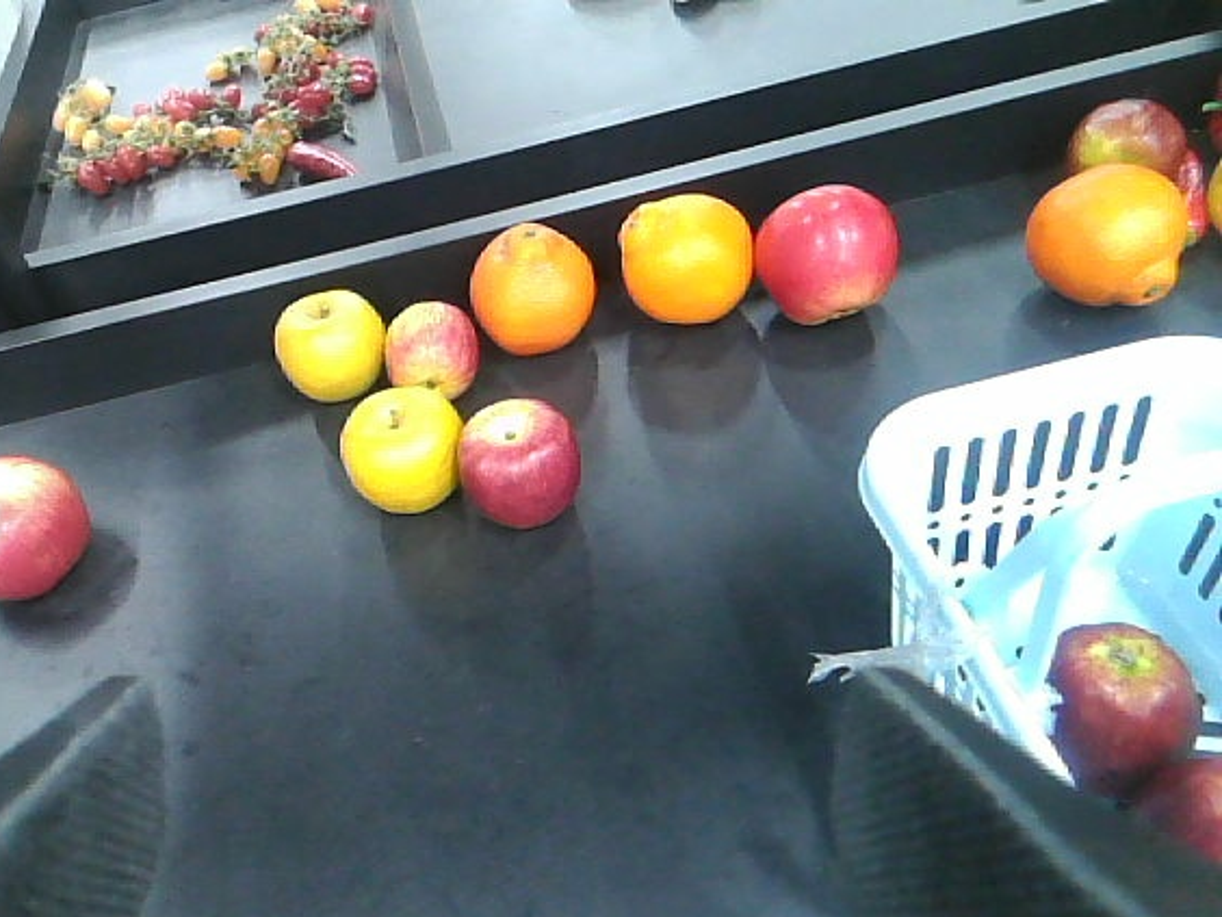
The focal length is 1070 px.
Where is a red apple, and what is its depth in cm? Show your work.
Pixel: (11, 519)
Edge pixels: (9, 456), (9, 599)
Span in pixels = 599 - 456 = 143 px
True span ≈ 9.1 cm
Distance = focal length · true span / span in pixels = 1070 · 9.1 / 143 = 68.1 cm
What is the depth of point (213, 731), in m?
0.613
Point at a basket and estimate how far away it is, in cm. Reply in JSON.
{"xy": [1051, 536], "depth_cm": 36.5}
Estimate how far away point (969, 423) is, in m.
0.497
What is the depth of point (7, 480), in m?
0.673
